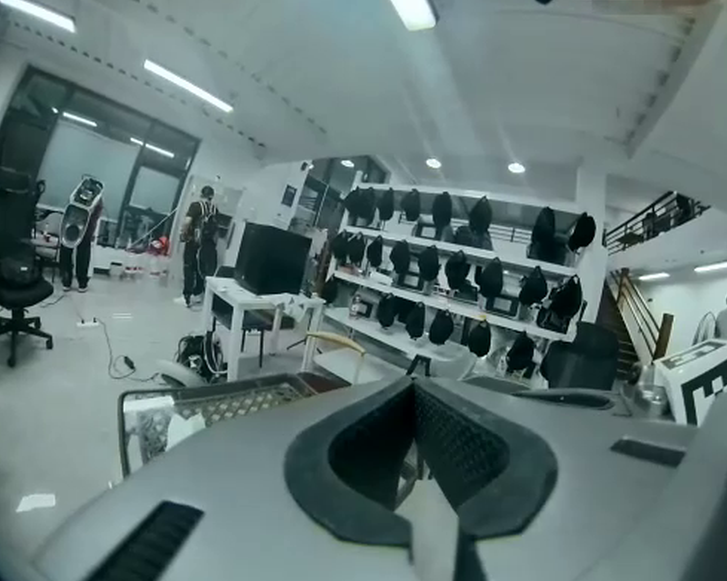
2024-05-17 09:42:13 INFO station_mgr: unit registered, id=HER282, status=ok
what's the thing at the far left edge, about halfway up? It's a black office chair.
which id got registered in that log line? HER282
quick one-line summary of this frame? A wide-angle view of a bright workshop or office, with shelves of dark hanging items, a white desk with a monitor, and a couple of people in the background.
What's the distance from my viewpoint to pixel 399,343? Along the camera's viewing axis, pixel 399,343 is 1.6 m out.
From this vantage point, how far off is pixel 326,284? The scene depth at pixel 326,284 is 2.0 m.
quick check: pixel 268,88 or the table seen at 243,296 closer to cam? Of pixel 268,88 and the table seen at 243,296, the lower depth value goes to the table seen at 243,296.
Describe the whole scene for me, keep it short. This is a wide, tilted view of an indoor space with white walls, a glossy floor and strip lights on the ceiling. White shelves with rows of black items fill the middle, with a desk and screen beside them and two people standing further back on the left. A staircase with a railing is on the right, and a grey surface with a dark gripper-like part takes up the foreground.
